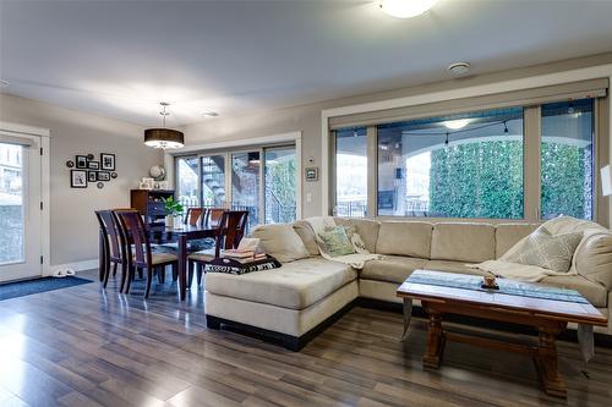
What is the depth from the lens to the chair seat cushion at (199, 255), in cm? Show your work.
Edge pixels: (187, 257), (215, 254)
Physical size parallel to the image plane ≈ 32.2 cm
Size in the image = sqrt((215 - 187)^2 + (257 - 254)^2) = 28 px
Focal length ≈ 320 px
Depth = focal length * physical size / size in the image = 320 * 32.2 / 28 = 368.0 cm
